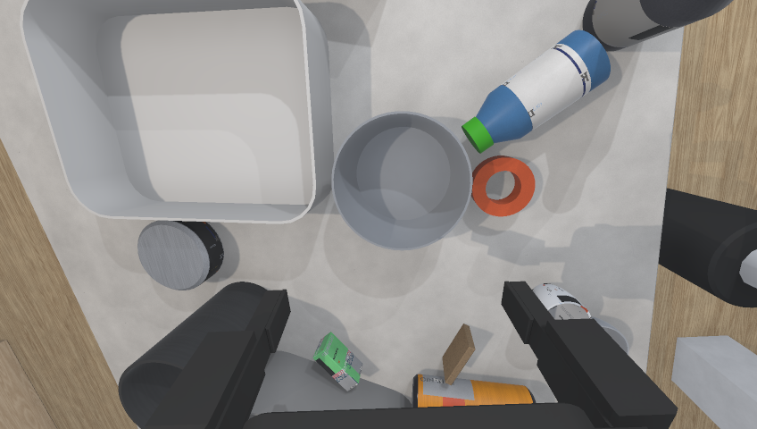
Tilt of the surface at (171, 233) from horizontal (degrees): 0 deg
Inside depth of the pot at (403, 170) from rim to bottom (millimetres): 53 mm
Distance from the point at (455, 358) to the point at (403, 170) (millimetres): 213 mm
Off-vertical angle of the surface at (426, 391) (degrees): 24 deg
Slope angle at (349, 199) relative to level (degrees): 78 deg
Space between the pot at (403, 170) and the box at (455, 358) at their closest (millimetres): 127 mm
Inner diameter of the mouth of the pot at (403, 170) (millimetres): 116 mm
